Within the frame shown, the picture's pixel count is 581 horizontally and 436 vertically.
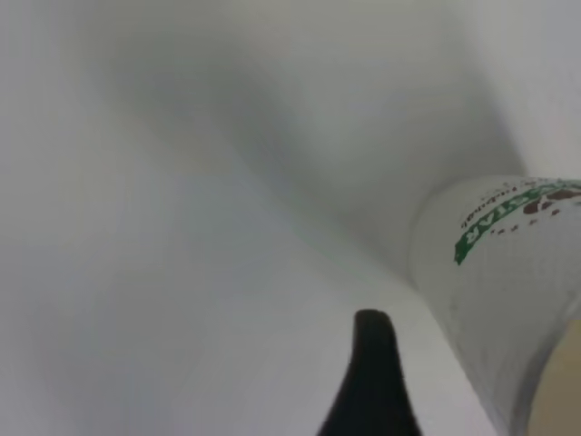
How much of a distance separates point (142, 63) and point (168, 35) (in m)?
0.014

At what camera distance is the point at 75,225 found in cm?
21.9

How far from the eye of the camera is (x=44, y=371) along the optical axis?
231 mm

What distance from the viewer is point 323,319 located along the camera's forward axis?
0.241m

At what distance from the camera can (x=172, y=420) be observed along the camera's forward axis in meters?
0.242

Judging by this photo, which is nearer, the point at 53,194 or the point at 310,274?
the point at 53,194

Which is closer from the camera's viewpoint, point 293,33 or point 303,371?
point 293,33

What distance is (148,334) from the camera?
23.3cm

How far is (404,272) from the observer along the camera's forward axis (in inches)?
9.51

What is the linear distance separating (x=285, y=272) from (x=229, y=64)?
0.087 m

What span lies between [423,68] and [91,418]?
199 mm

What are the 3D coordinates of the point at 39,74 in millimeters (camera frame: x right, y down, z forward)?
(-94, -55, 205)

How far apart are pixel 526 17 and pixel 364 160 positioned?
84 mm

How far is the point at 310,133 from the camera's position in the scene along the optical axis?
0.223 metres

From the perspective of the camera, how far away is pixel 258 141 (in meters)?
0.221

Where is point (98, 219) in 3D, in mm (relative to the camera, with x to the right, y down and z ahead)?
(-78, -2, 220)

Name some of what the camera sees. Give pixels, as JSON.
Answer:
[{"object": "cup", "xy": [495, 272]}]
